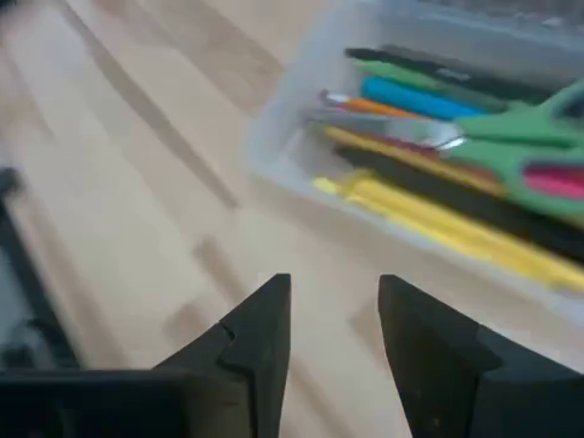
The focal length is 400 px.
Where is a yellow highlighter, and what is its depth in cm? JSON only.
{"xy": [473, 239], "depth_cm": 20.7}
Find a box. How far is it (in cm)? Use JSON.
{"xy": [511, 44], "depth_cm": 24.9}
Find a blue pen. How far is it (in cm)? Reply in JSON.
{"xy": [382, 90], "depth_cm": 25.0}
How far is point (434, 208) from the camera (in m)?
0.21
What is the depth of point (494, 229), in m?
0.20
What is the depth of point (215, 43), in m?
0.32
